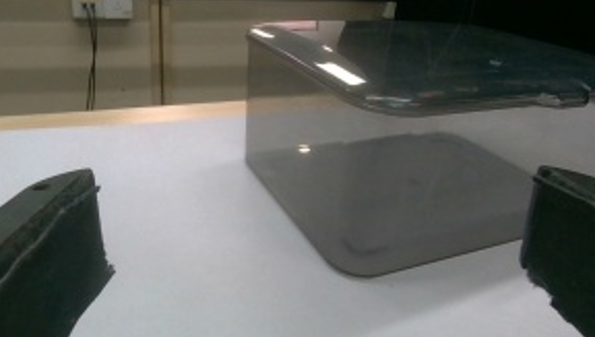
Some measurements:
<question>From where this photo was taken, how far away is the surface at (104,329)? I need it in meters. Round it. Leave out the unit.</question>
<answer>0.19</answer>
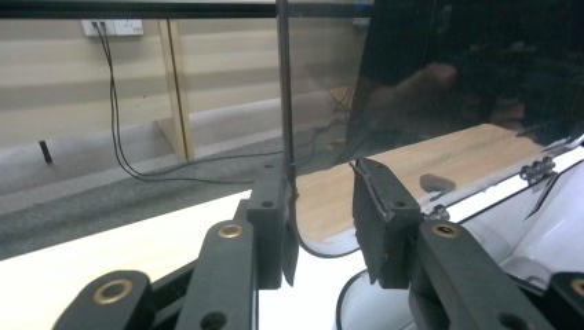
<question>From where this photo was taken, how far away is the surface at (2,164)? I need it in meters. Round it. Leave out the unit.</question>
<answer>1.29</answer>
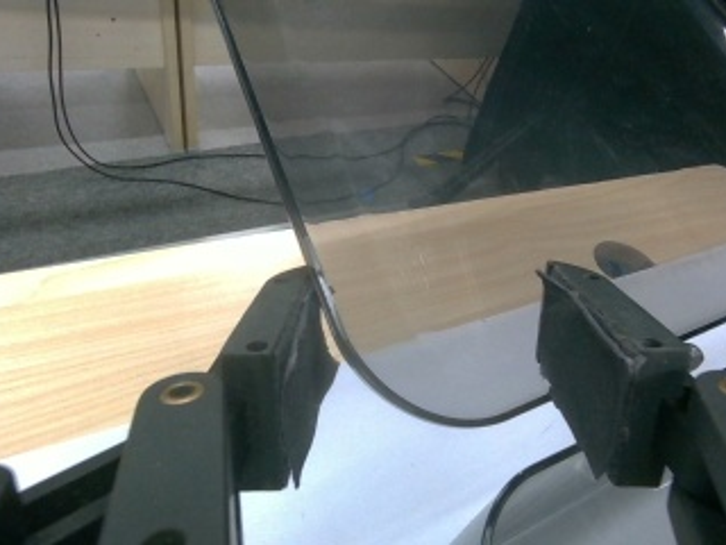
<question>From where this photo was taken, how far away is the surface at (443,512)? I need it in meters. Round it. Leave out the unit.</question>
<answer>0.17</answer>
